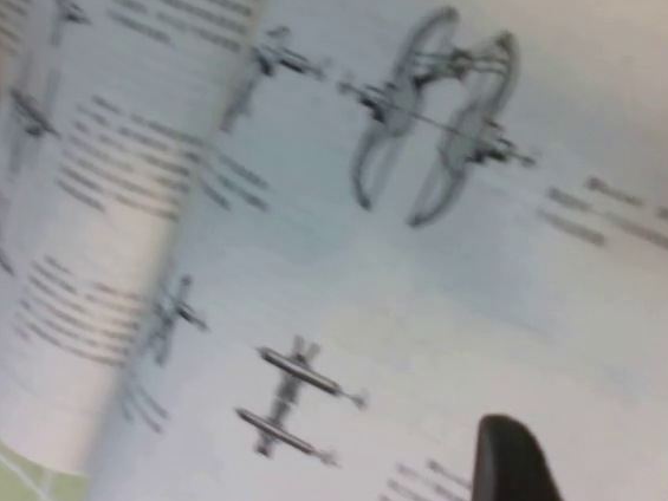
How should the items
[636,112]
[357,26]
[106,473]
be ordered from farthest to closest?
[106,473], [357,26], [636,112]

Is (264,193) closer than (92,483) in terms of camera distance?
Yes

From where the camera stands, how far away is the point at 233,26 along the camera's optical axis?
0.700 ft

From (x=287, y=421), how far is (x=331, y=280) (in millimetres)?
41

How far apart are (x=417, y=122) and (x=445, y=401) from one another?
0.07 m

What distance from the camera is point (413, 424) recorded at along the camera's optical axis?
18.0 cm

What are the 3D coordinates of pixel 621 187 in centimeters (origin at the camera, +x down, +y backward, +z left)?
(-1.4, -15.9, -6.2)

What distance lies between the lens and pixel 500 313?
170 millimetres

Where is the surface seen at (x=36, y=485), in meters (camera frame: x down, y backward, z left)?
(0.096, -0.291, 0.122)

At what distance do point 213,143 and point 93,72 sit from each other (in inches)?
2.29

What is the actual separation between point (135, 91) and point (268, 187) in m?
0.07

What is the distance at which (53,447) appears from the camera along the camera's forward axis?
0.25 meters

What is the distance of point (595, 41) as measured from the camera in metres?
0.16

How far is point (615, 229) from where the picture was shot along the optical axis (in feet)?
0.52

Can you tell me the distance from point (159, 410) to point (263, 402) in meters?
0.04

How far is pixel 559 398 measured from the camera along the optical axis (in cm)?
16.5

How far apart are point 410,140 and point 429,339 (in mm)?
49

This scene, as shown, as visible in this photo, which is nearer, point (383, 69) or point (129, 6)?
point (383, 69)

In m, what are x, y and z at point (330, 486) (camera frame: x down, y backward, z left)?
(0.063, -0.191, 0.001)

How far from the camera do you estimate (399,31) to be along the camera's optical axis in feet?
0.58

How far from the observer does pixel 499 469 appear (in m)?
0.09

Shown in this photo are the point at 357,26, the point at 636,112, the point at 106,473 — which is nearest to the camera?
the point at 636,112

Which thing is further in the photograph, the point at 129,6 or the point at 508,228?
the point at 129,6
